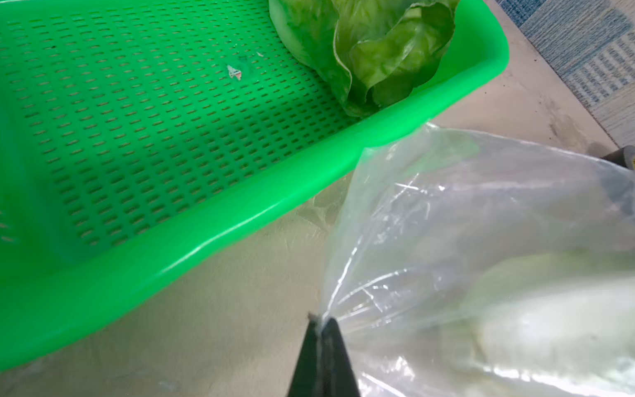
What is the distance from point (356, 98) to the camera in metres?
0.208

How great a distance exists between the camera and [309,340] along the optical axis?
0.279 ft

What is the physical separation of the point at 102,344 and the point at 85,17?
212mm

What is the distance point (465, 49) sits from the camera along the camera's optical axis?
0.733ft

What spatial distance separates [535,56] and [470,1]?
0.349 metres

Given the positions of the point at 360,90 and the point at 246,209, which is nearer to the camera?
the point at 246,209

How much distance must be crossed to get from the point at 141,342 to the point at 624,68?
694 millimetres

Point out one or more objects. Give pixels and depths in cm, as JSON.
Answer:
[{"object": "green basket", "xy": [240, 211], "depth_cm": 9.3}]

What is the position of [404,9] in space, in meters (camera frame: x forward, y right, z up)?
(0.174, 0.058, 0.118)

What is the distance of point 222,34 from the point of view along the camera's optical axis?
235mm

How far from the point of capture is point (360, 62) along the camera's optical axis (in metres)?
0.186

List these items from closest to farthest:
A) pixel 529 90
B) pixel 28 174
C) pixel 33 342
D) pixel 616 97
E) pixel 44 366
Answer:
pixel 33 342, pixel 44 366, pixel 28 174, pixel 529 90, pixel 616 97

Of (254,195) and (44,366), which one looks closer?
(254,195)

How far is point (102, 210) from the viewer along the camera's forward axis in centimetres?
16.1

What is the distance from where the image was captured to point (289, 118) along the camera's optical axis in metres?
0.225

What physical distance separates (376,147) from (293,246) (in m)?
0.092

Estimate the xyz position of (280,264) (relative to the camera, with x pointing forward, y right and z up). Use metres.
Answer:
(0.184, -0.024, -0.039)

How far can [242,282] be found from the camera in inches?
6.82
